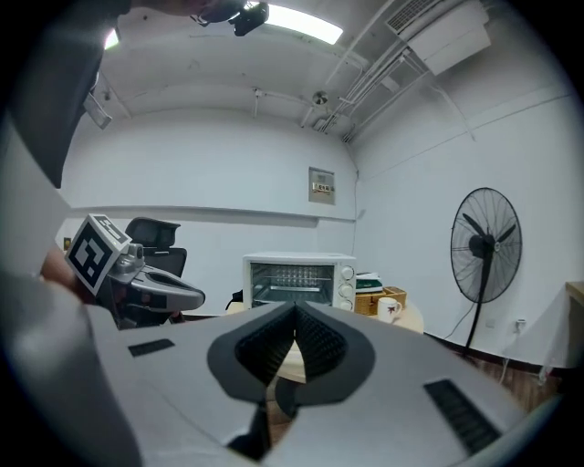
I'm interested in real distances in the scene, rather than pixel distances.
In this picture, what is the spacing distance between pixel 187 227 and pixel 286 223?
130.6 centimetres

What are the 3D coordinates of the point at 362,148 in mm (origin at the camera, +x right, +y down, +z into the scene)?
(1160, -1456, 1979)

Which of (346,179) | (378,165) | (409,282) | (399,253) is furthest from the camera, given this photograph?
(346,179)

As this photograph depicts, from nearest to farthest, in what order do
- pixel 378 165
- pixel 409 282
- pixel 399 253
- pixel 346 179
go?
pixel 409 282 → pixel 399 253 → pixel 378 165 → pixel 346 179

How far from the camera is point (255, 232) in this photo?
5.791 ft

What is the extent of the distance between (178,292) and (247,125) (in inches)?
91.93

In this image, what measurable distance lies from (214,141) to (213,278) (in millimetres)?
1828

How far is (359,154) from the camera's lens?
6.793 feet

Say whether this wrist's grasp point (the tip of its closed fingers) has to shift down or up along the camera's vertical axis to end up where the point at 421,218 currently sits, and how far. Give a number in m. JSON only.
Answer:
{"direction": "up", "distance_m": 0.221}

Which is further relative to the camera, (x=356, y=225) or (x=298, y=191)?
(x=356, y=225)

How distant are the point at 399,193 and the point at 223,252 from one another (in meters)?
2.335

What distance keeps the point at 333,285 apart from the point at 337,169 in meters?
2.117

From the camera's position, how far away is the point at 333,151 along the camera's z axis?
6.890 ft

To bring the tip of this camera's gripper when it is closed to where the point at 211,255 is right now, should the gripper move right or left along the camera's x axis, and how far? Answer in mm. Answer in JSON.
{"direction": "left", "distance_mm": 1040}

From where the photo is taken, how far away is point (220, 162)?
5.065 ft

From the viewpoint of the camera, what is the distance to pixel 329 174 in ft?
6.709

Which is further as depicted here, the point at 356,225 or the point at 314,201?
the point at 356,225

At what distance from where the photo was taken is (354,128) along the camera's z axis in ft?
6.346

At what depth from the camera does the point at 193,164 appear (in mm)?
1432

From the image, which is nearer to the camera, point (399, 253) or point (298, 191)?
point (399, 253)

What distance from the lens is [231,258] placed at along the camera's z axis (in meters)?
1.651

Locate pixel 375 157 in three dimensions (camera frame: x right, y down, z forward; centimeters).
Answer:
(122.9, -116.2, 175.6)

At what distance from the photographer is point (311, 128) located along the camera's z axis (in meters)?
2.008

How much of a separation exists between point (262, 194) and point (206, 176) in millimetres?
755

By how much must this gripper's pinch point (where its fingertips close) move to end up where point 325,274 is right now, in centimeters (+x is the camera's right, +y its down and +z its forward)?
(13.6, 11.5, 44.7)

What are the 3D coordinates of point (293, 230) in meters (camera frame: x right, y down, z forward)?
(-0.013, -0.049, 1.926)

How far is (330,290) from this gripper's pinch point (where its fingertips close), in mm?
469
